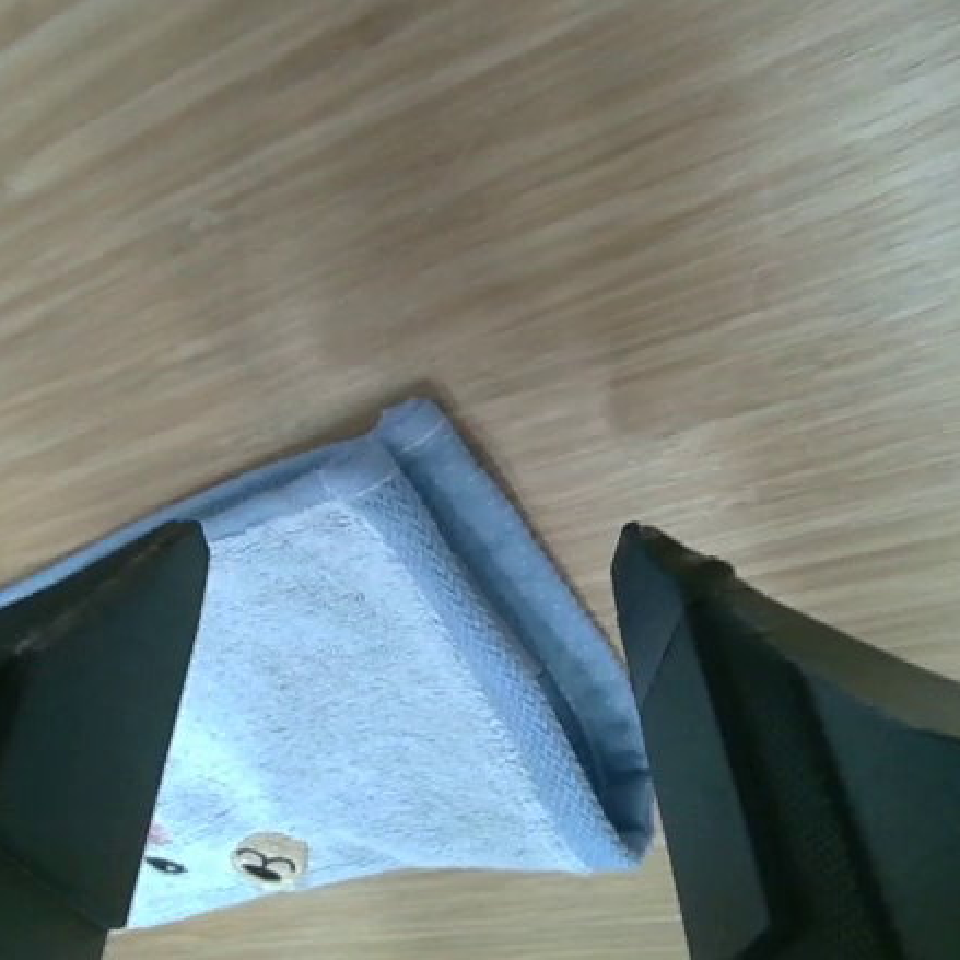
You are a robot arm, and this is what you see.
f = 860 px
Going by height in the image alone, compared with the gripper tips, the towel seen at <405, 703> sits lower.
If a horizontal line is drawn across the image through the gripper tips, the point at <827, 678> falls below it.
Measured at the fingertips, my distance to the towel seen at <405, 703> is 0.079 meters.
